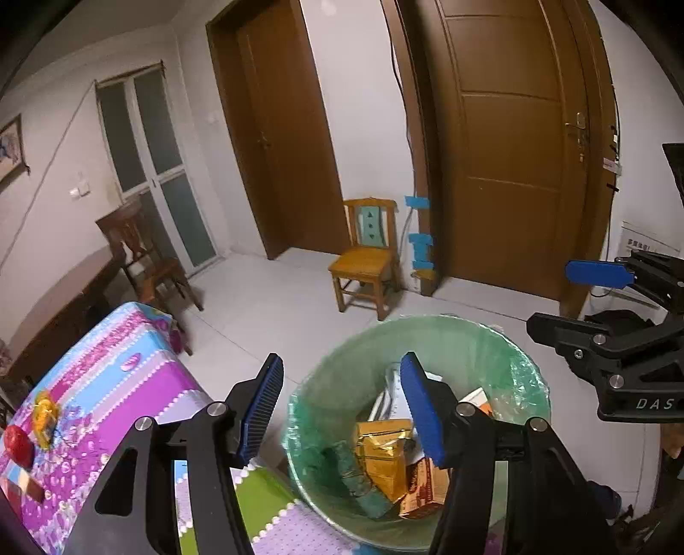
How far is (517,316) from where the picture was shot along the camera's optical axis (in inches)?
43.32

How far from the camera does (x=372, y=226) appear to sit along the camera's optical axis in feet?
4.246

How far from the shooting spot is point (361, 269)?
1.204 metres

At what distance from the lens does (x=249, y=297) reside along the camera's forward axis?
1.728 meters

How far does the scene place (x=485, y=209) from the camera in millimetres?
1109

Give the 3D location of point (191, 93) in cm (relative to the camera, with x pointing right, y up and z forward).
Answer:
(-129.6, 170.1, 149.8)

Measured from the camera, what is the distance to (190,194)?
78.21 inches

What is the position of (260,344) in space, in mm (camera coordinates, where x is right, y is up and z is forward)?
(-431, -286, 1329)

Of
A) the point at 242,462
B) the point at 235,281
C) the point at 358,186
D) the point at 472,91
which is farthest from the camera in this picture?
the point at 235,281

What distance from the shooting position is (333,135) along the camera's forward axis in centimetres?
114.9

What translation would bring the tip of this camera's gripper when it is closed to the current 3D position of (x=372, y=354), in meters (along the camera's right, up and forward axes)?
(0.035, -0.038, 0.164)

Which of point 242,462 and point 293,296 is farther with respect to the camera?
point 293,296

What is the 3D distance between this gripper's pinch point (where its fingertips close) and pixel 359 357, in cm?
16.4

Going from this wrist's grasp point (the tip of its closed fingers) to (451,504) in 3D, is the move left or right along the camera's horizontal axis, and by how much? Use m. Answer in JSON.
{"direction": "right", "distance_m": 0.024}

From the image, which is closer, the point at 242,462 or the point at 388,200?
the point at 242,462

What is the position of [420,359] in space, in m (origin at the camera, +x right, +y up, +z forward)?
(0.098, -0.085, 0.309)

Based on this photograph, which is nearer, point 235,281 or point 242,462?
point 242,462

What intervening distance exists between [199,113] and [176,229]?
1.057 meters

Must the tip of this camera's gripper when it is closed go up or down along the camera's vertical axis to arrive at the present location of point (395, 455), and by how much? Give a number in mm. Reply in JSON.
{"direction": "down", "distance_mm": 119}

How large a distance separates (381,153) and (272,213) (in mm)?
1169

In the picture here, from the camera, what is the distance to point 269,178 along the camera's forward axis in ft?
6.114

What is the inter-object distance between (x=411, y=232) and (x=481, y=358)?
1.038 meters

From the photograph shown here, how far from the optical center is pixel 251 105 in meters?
1.514

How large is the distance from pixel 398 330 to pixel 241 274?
77.04 inches

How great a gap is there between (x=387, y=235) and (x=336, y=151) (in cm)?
50.5

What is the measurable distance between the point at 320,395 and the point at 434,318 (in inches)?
5.76

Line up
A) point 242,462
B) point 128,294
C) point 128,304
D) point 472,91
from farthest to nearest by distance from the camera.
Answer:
point 128,294
point 472,91
point 128,304
point 242,462
